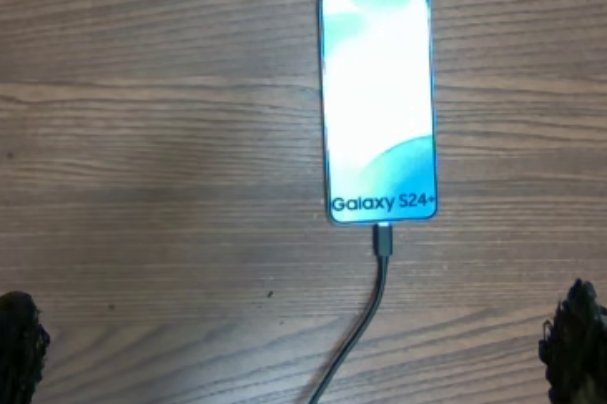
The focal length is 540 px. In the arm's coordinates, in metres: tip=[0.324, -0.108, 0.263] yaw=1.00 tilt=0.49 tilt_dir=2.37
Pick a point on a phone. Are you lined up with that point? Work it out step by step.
Phone: pixel (376, 50)
Spot straight below the gripper: (259, 194)
Error right in the picture ≈ 0.076 m
Error up in the picture ≈ 0.098 m
Picture right, in the arm's axes = (cos(yaw), sin(yaw)) = (cos(1.00), sin(1.00)) = (0.540, 0.841)
Picture up, in the arm's axes = (-sin(yaw), cos(yaw)) = (-0.841, 0.540)
Move = error right * picture right + error up * picture up = 0.076 * (0.540, 0.841) + 0.098 * (-0.841, 0.540) = (-0.041, 0.117) m
Target = tip + move = (0.324, -0.108) + (-0.041, 0.117) = (0.283, 0.009) m
Distance to move = sqrt((-0.041)^2 + 0.117^2) = 0.124 m
Lined up (within 0.02 m)? 0.124 >= 0.02, so no
